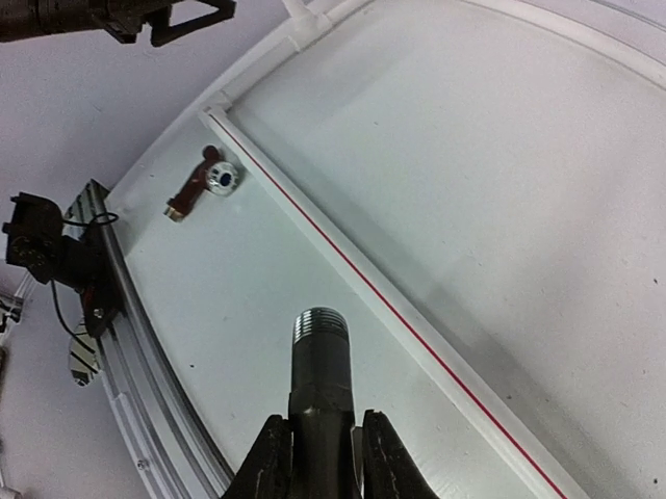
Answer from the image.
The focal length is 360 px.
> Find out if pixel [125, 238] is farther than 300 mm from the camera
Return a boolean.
True
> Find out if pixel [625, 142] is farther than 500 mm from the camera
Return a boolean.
False
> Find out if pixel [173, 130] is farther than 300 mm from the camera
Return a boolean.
True
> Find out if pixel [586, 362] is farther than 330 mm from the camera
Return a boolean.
False
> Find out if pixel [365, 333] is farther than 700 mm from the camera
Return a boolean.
False
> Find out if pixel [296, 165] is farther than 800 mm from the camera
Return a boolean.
False
